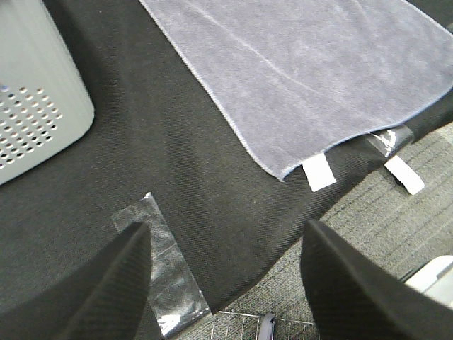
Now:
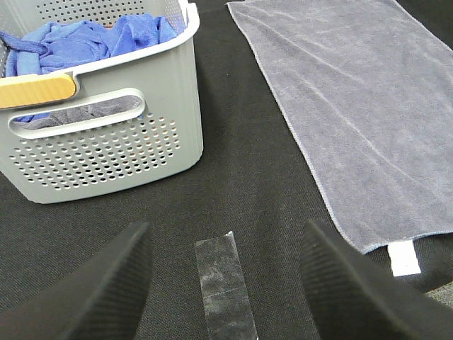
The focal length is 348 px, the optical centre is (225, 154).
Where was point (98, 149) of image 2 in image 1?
out of view
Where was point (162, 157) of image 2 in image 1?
[44, 133]
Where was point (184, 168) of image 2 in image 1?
[77, 137]
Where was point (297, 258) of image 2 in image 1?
[222, 199]
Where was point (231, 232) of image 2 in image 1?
[149, 193]
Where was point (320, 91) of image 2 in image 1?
[210, 14]
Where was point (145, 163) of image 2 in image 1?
[24, 144]
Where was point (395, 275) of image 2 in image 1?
[314, 190]
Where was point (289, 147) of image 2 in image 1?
[190, 85]
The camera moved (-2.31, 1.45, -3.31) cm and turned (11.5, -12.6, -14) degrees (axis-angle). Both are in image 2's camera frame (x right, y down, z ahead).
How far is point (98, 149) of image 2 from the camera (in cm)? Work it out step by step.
Match in image 1: out of view, so can't triangulate
Depth by eye ≈ 37.4 cm
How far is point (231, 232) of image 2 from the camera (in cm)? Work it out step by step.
Match in image 1: (149, 193)
Lens distortion: small
With the camera's turn undone = (149, 193) rotated by (-11.5, 12.6, 14) degrees = (209, 253)
Disparity in x = 209 - 231 = -22 px
Pixels from centre = 209 - 225 = -16 px
Depth = (focal length × move right - pixels from centre × move ahead) / disparity = (348 × (-2.31) - (-16) × (-3.31)) / (-22) = (-803.88 - 52.96) / (-22) = -856.84 / (-22) = 38.9 cm
